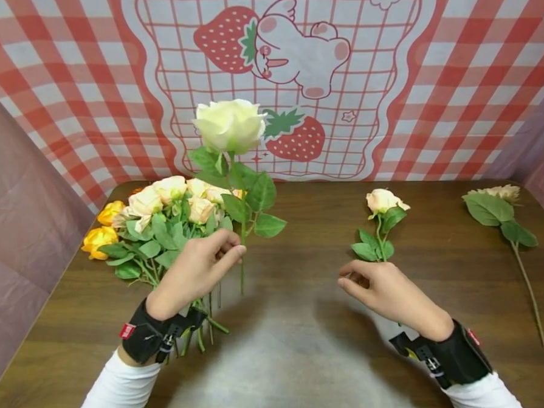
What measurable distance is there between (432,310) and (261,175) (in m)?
0.279

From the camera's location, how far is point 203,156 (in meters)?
0.337

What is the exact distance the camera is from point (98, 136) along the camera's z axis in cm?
62.5

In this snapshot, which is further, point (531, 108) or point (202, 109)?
point (531, 108)

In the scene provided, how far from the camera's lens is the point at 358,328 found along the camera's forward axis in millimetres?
496

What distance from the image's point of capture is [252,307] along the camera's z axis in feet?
1.742

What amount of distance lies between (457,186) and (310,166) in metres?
0.372

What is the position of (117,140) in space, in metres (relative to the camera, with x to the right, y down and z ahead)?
(-0.340, -0.156, 0.635)

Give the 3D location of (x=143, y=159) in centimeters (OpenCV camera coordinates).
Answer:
(-30.7, -11.7, 69.2)

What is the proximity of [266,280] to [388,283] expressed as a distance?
245mm

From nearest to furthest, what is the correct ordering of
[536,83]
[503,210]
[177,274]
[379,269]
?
1. [177,274]
2. [379,269]
3. [536,83]
4. [503,210]

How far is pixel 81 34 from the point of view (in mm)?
455

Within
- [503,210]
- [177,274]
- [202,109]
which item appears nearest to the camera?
[202,109]

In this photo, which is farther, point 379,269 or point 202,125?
point 379,269

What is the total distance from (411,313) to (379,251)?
226 millimetres

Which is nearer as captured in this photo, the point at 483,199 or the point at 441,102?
the point at 441,102

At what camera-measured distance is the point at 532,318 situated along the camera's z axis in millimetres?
507

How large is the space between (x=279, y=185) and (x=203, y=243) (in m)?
0.425

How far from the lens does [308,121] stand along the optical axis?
605mm

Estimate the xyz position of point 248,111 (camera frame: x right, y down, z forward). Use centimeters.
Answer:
(-2.3, -10.3, 29.4)

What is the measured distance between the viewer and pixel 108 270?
0.574 m

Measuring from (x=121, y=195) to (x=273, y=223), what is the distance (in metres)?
0.556

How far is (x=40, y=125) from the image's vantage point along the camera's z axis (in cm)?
55.1
